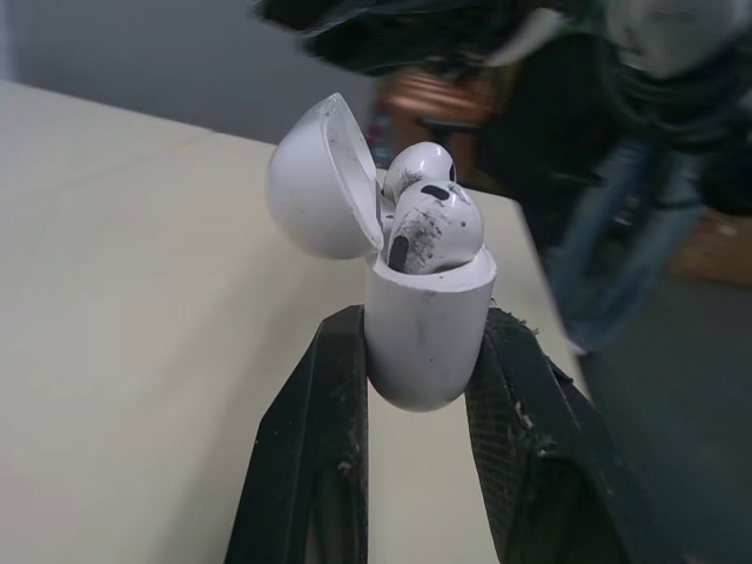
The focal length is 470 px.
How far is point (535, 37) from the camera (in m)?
0.183
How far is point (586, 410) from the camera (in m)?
0.062
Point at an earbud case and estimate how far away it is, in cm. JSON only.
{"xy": [427, 317], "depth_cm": 6.8}
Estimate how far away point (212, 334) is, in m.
0.237
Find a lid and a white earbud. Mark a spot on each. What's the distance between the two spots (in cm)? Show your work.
Lid: pixel (322, 188), depth ≈ 6.6 cm
White earbud: pixel (437, 232), depth ≈ 6.7 cm
Offset across the image ≈ 1.8 cm
Depth offset = 6.7 - 6.6 = 0.1 cm
Total distance = √(offset across the image² + depth offset²) = √(1.8² + 0.1²) = 1.8 cm
